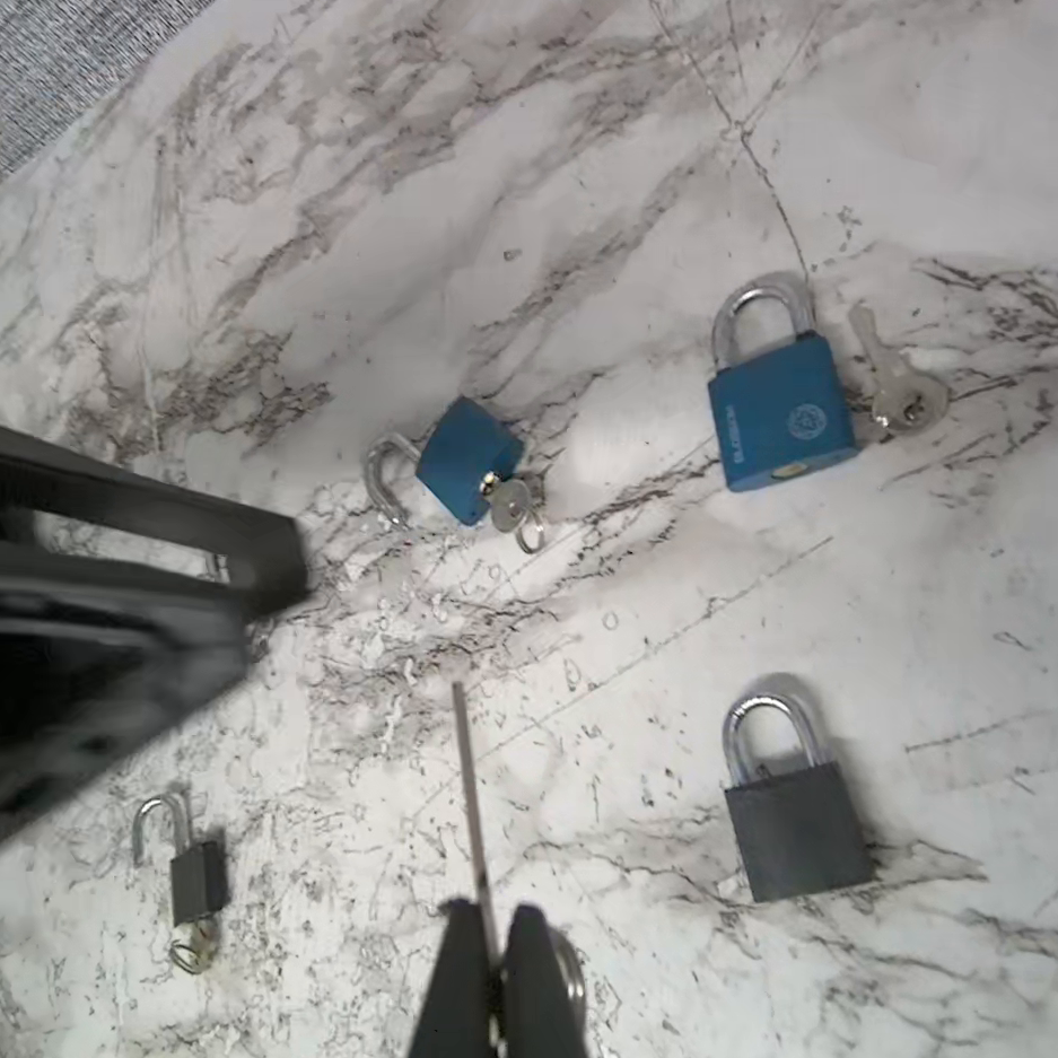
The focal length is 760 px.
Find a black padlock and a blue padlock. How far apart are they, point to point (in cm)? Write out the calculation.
Black padlock: at (799, 834), depth ≈ 20.0 cm
Blue padlock: at (777, 396), depth ≈ 22.4 cm
Offset across the image ≈ 11.2 cm
Depth offset = 22.4 − 20.0 = 2.4 cm
Straight-line distance = √(offset across the image² + depth offset²) = √(11.2² + 2.4²) = 11.5 cm
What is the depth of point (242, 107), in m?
0.487
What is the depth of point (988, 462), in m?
0.201
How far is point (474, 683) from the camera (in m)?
0.286
